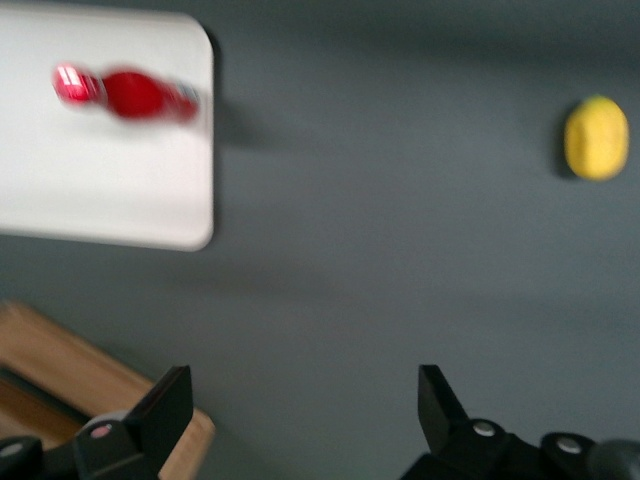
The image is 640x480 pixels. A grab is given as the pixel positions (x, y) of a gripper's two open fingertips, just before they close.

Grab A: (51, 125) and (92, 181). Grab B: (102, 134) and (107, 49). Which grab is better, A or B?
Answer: B

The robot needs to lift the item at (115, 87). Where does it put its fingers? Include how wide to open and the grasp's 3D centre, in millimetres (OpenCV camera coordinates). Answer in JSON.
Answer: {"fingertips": [[107, 123], [109, 62]], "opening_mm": 47, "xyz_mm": [-176, -120, 311]}

